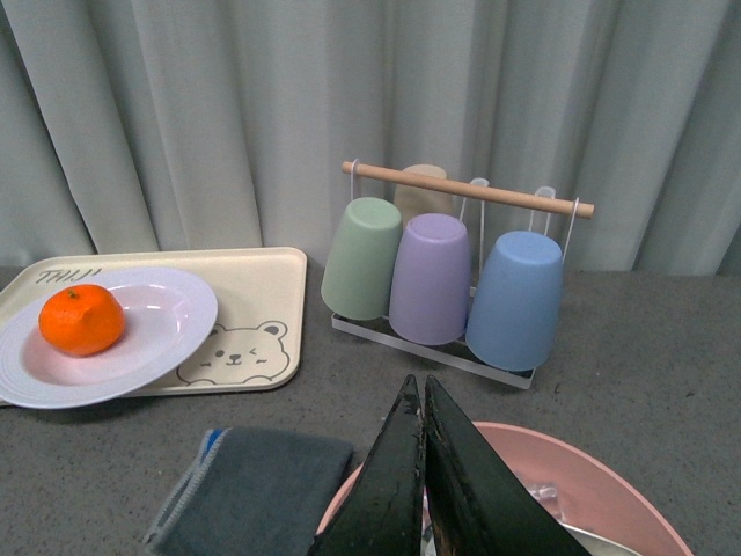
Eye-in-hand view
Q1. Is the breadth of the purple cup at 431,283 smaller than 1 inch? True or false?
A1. false

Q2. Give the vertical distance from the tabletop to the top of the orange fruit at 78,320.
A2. It reaches 2.8 inches.

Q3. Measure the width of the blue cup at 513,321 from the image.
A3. I'd say 2.7 inches.

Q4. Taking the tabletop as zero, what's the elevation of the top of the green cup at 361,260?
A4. It reaches 6.5 inches.

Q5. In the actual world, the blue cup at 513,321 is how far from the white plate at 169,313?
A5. 15.6 inches

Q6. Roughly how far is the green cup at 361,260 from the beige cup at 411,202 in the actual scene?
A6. About 4.2 inches, straight-line.

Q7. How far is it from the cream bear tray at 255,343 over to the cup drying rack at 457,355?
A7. Close to 8.8 inches.

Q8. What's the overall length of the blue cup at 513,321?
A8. Estimated 4.8 inches.

